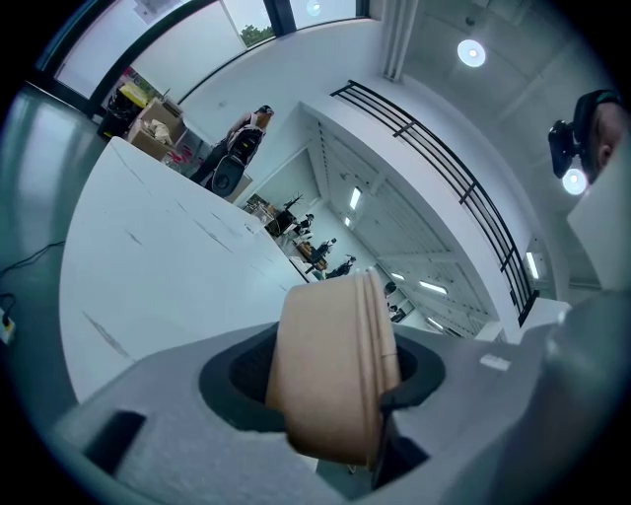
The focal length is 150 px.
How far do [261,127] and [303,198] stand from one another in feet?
12.494

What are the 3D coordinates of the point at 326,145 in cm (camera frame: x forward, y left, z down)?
(331.1, -21.4, -266.4)

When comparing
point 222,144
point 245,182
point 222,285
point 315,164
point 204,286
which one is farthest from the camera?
point 315,164

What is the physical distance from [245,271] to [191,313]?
7.53 inches

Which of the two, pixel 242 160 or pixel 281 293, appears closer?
pixel 281 293

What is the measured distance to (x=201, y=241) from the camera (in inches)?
10.65

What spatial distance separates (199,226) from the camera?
0.960 ft

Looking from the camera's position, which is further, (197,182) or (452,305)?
(452,305)

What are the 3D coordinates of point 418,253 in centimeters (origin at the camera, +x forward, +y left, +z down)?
(344.9, -260.2, 9.0)

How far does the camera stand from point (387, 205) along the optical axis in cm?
320.1

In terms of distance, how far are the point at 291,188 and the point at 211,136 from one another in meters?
2.908

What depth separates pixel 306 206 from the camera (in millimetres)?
5464

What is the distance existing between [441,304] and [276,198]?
643.8cm

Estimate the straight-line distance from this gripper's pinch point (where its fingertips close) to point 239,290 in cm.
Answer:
23.8

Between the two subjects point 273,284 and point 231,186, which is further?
point 231,186

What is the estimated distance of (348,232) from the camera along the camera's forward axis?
5087 mm

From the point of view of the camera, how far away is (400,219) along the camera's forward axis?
10.375 feet

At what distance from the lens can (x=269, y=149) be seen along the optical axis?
8.654 feet

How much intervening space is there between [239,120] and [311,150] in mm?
2599

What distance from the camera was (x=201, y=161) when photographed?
4.826ft

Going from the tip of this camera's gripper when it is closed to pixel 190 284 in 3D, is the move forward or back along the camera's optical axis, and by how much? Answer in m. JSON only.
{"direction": "forward", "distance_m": 0.073}

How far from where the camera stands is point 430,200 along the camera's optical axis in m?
1.753

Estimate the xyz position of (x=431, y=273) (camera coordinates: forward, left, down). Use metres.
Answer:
(3.549, -3.147, 0.648)

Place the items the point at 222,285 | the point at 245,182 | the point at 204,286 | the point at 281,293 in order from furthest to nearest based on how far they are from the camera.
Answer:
the point at 245,182 > the point at 281,293 > the point at 222,285 > the point at 204,286

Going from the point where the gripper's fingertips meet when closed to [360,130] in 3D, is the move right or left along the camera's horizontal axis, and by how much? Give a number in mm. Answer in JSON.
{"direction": "right", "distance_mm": 645}

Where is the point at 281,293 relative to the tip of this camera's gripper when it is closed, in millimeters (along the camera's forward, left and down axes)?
(309, 116, 72)

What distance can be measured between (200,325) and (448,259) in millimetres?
3433
